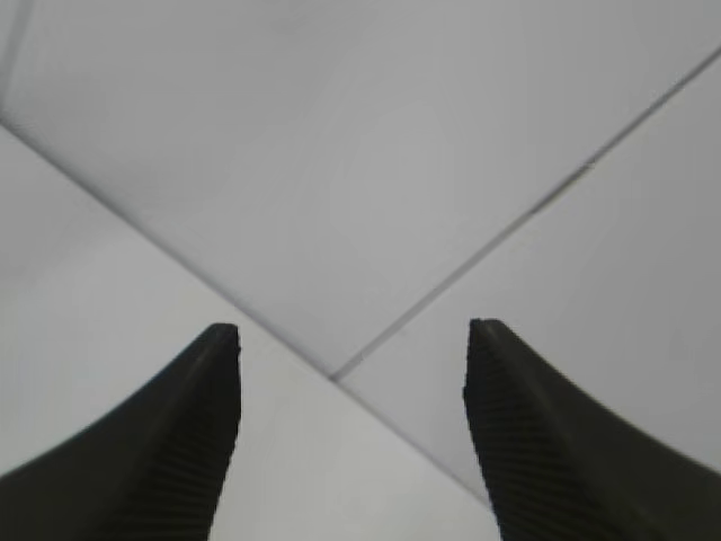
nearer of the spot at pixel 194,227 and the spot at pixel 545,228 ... the spot at pixel 545,228
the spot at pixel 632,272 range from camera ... 37 centimeters
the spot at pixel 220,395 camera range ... 10 centimeters
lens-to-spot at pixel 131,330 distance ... 42 centimeters
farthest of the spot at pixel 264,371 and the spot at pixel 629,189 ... the spot at pixel 264,371
